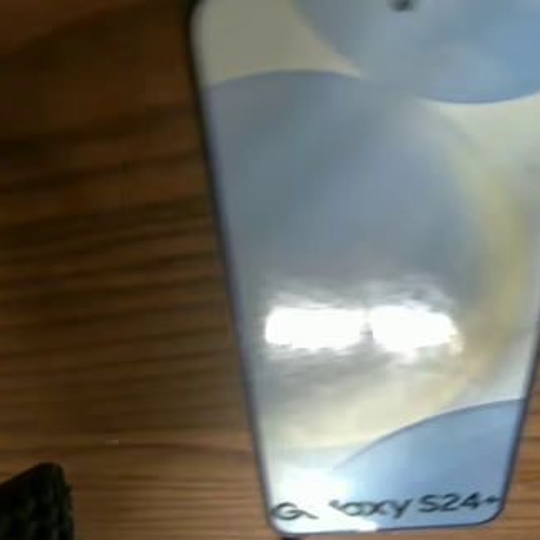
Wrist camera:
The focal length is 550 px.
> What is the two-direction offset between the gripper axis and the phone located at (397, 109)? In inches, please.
0.5 inches right, 2.3 inches up
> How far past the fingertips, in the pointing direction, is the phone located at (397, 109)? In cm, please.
about 4.2 centimetres
